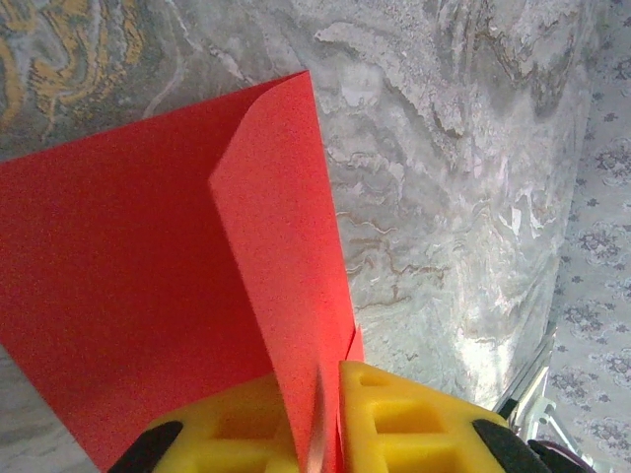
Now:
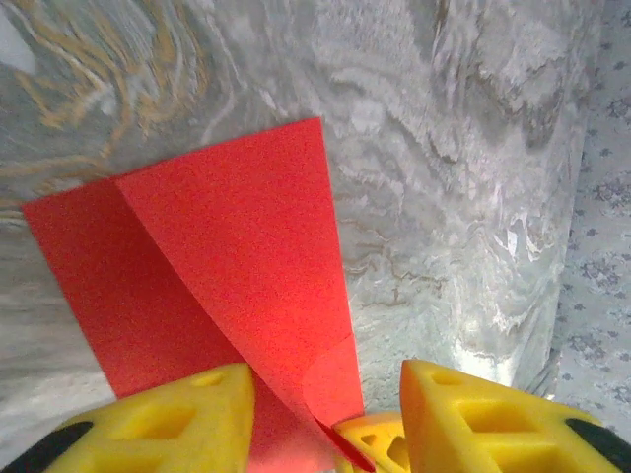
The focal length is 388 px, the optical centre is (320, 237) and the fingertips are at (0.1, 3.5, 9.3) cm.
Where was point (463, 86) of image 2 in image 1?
[471, 46]
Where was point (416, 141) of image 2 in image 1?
[418, 114]
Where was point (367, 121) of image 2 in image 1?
[360, 92]
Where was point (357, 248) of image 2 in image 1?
[351, 245]
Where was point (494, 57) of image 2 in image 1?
[505, 11]
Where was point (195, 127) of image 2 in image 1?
[128, 108]
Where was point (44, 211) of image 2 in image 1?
out of view
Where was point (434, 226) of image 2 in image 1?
[437, 210]
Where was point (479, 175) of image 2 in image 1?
[485, 150]
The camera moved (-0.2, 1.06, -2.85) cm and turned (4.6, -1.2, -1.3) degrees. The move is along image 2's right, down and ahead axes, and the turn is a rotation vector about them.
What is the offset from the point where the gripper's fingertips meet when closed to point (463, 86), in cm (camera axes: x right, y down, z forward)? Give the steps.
In image 1: (471, 46)
Lens distortion: small
With the camera's turn undone = (471, 46) rotated by (-4.6, 1.2, 1.3) degrees = (479, 85)
Shift in x = 479 - 463 = 16 px
Pixels from centre = 479 - 320 = 159 px
Depth = (focal length * move right - pixels from centre * move ahead) / shift = (388 * (-0.2) - 159 * (-2.85)) / 16 = (-77.6 - (-453.15)) / 16 = 375.55 / 16 = 23.5 cm
Right of the camera = (x - centre x) * depth / focal length = (463 - 320) * 23.5 / 388 = 8.7 cm
Down from the camera = (y - centre y) * depth / focal length = (86 - 237) * 23.5 / 388 = -9.1 cm
From the fingertips = (right, down, depth) - fingertips = (8.7, -9.1, 23.5) - (0.1, 3.5, 9.3) = (8.6, -12.6, 14.2) cm
Would closing now pinch that exact spot? no
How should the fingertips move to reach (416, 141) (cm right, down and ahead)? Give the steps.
In image 1: (418, 114)
Lens distortion: small
With the camera's turn undone = (418, 114) rotated by (-4.6, 1.2, 1.3) degrees = (427, 149)
Shift in x = 427 - 416 = 11 px
Pixels from centre = 427 - 320 = 107 px
Depth = (focal length * move right - pixels from centre * move ahead) / shift = (388 * (-0.2) - 107 * (-2.85)) / 11 = (-77.6 - (-304.95)) / 11 = 227.35 / 11 = 20.7 cm
Right of the camera = (x - centre x) * depth / focal length = (416 - 320) * 20.7 / 388 = 5.1 cm
Down from the camera = (y - centre y) * depth / focal length = (141 - 237) * 20.7 / 388 = -5.1 cm
From the fingertips = (right, down, depth) - fingertips = (5.1, -5.1, 20.7) - (0.1, 3.5, 9.3) = (5.0, -8.6, 11.4) cm
Would closing now pinch that exact spot? no
